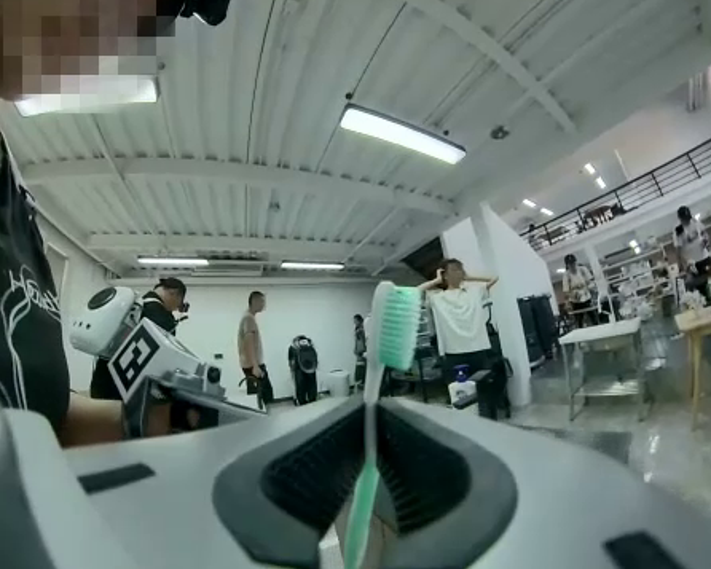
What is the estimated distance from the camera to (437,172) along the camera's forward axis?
2.527 metres

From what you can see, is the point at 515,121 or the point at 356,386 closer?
the point at 515,121

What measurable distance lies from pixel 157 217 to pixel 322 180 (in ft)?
7.410

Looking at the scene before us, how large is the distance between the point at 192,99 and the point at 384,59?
1384 mm

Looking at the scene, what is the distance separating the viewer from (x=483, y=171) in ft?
8.210

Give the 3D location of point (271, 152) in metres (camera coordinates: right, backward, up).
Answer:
(-0.776, -1.984, 1.205)

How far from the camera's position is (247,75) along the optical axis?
1.229m

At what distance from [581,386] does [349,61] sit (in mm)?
3281

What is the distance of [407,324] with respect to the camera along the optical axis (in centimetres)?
9.7

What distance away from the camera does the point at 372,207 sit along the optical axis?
3.186 meters

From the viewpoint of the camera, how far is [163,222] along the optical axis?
8.939ft

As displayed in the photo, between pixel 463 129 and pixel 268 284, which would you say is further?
pixel 268 284

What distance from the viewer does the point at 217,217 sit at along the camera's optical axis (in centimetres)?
290.7

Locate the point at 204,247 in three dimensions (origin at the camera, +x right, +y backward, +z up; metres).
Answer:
(-2.270, -3.300, 0.543)

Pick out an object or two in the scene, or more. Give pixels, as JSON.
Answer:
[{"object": "toothbrush", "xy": [364, 502]}]

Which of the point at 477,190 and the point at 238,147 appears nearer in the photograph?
the point at 238,147

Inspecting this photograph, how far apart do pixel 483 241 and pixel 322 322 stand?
131.12 inches

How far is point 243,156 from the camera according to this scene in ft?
6.489
